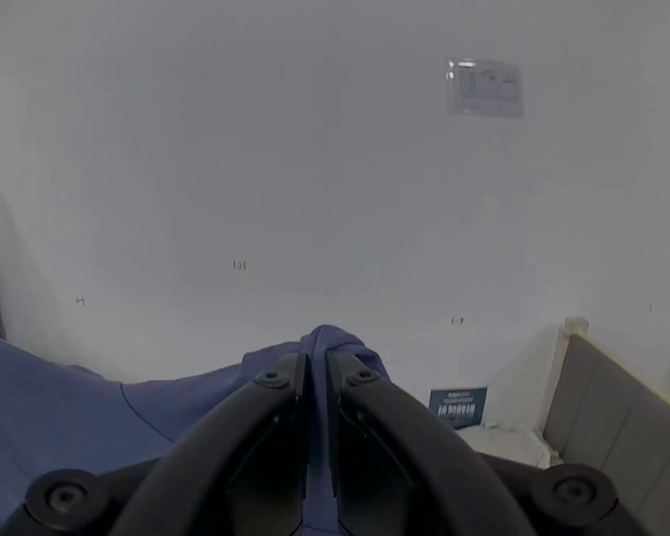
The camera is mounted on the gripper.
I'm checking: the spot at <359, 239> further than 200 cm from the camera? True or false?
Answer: False.
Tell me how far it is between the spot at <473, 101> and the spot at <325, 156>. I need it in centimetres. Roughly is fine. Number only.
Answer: 43
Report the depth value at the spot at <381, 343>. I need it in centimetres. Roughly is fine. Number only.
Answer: 95
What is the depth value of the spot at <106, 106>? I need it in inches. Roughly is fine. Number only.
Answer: 35
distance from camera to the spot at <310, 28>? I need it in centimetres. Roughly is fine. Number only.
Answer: 79
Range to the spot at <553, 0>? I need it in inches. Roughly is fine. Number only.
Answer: 27
